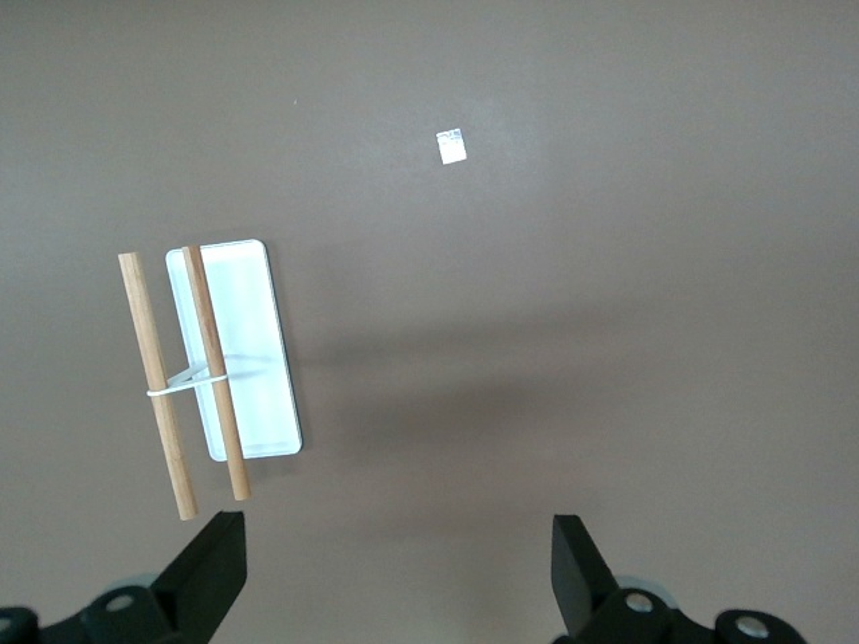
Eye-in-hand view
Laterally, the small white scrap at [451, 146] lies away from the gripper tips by 28mm right.
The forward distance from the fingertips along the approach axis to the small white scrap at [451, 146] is 383mm.
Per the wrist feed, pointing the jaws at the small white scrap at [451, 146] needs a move up.
